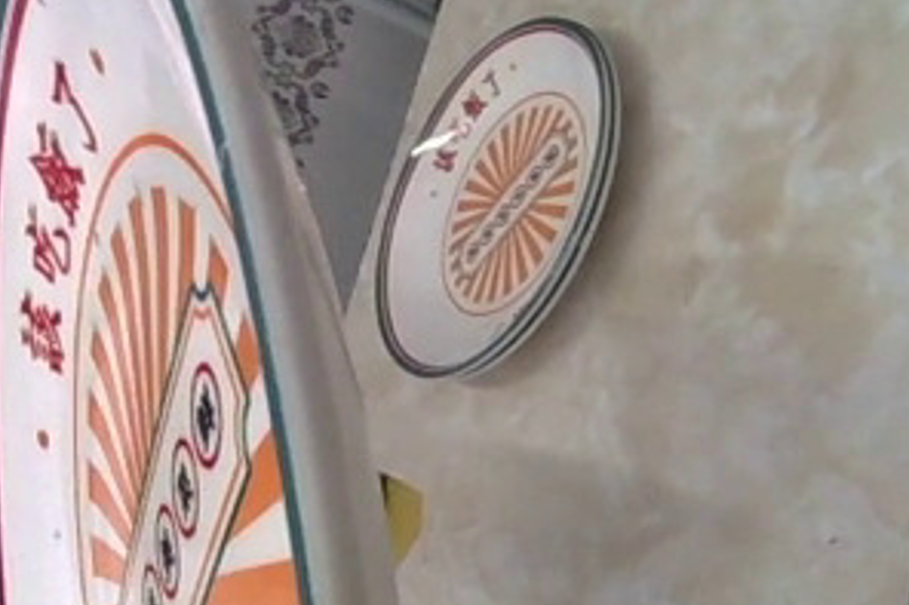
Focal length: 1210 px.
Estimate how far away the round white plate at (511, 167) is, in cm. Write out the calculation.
True size ≈ 20.3 cm
Edge pixels: (411, 372), (583, 29)
Size in the image = √((583 - 411)² + (372 - 29)²) = 384 px
Distance = focal length × true size / size in the image = 1210 × 20.3 / 384 = 64.0 cm
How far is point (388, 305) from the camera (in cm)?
71.3
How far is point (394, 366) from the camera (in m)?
0.722
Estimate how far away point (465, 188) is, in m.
0.693
